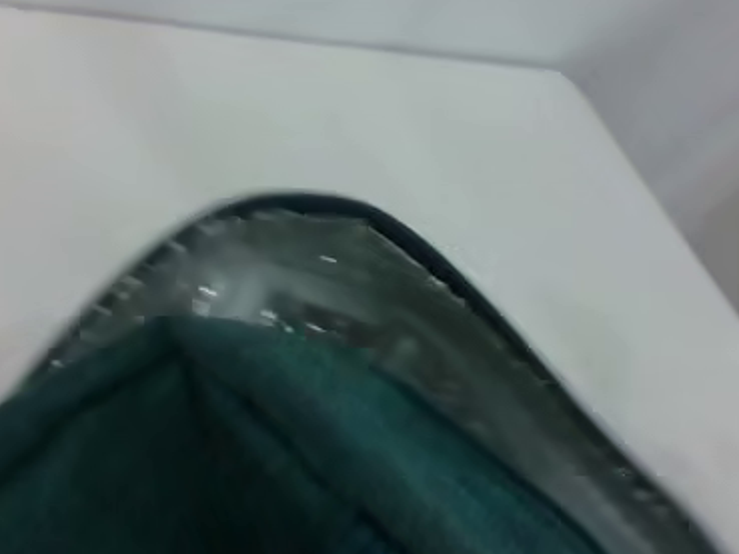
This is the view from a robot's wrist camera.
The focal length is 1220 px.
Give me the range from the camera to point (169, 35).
56.5 centimetres
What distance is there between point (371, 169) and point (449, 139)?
9.9 centimetres
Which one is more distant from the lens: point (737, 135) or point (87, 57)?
point (737, 135)
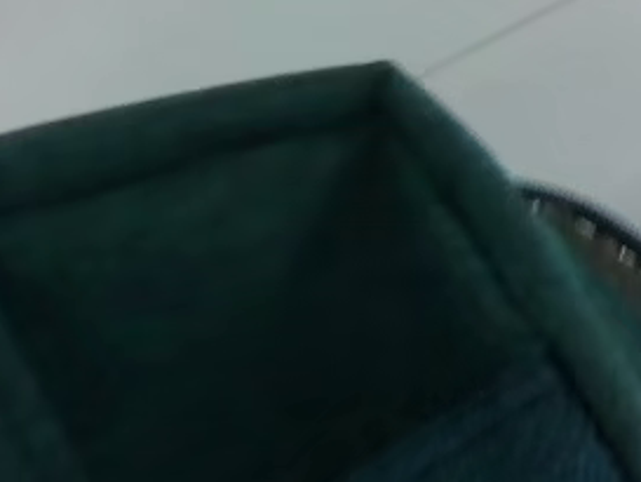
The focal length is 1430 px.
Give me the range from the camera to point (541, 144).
76.0 centimetres
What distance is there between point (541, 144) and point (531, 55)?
9.4 centimetres
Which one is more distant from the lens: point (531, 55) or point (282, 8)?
point (531, 55)
